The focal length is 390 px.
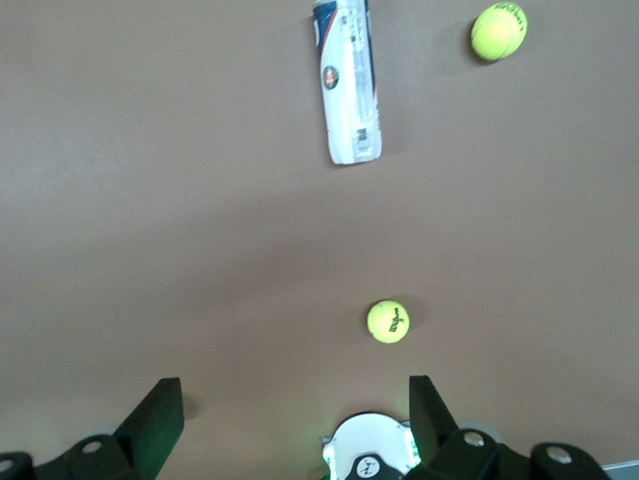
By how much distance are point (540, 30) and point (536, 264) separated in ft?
1.17

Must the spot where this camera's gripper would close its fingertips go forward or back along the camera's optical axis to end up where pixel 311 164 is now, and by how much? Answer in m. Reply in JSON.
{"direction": "forward", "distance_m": 0.444}

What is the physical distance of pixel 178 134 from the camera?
596mm

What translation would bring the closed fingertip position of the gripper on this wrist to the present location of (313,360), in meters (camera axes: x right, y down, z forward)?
(-0.005, 0.159, 0.549)

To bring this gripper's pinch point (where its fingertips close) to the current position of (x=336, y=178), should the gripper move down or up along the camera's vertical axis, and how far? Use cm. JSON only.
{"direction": "up", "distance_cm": 15.9}

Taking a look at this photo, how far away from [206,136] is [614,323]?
0.77m

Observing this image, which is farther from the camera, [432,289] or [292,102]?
[432,289]

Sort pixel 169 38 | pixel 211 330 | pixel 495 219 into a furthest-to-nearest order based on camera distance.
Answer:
pixel 211 330 → pixel 495 219 → pixel 169 38

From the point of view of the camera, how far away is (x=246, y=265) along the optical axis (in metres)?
0.66

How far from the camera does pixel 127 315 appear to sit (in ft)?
2.27

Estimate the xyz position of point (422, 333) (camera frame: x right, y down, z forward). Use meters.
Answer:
(0.182, 0.165, 0.692)

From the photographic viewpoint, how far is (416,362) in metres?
0.71

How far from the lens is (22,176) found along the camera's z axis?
619 millimetres

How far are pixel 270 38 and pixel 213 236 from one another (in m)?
0.32

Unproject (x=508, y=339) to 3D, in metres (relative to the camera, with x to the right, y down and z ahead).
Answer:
(0.337, 0.176, 0.692)

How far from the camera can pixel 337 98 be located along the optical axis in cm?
52.4

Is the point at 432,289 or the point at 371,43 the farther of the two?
the point at 432,289

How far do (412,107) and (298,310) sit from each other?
0.38 meters

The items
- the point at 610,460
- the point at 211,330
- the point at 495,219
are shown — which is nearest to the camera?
the point at 495,219

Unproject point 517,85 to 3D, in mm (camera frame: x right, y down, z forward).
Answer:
(289, -230, 565)

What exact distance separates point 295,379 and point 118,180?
0.47 m

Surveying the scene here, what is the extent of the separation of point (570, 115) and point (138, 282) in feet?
2.46

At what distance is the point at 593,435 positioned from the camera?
75.2cm

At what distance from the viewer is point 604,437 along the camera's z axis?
75.3 cm

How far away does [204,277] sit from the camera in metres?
0.67

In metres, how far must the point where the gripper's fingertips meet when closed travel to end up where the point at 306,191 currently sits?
0.48

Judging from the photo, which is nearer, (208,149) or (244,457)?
(208,149)
